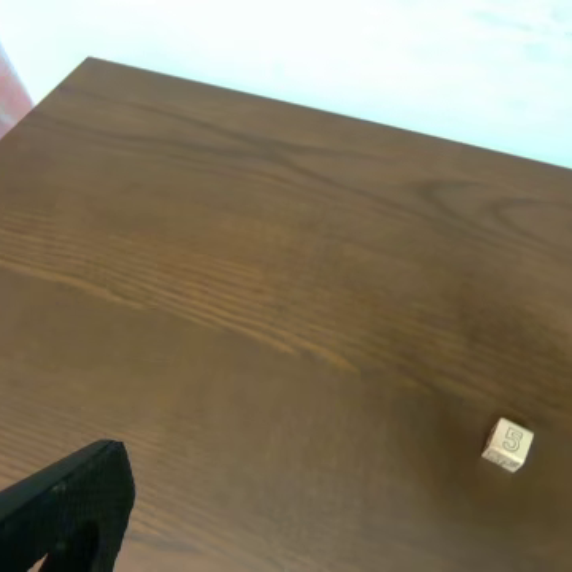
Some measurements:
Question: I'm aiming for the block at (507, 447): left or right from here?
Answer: right

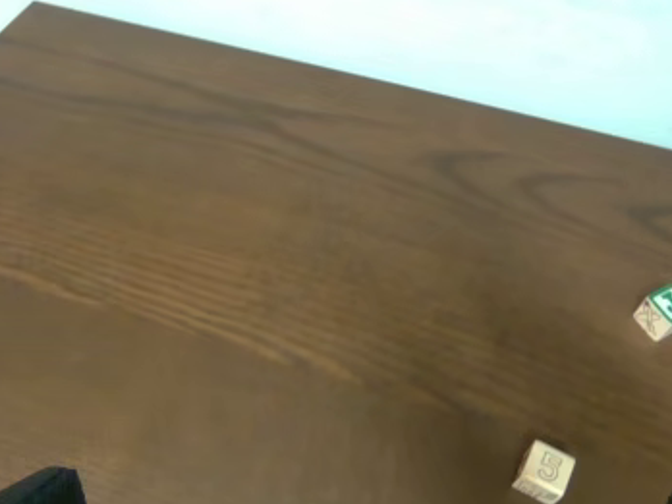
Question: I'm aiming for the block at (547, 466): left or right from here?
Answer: right

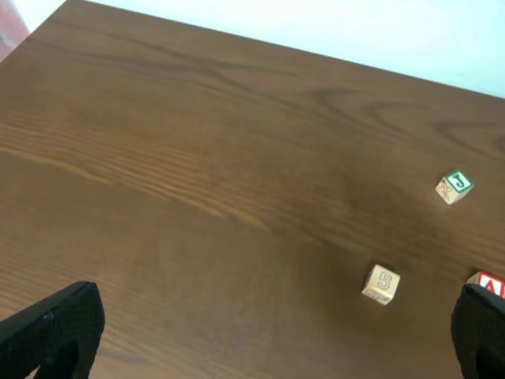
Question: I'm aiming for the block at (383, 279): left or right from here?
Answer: right

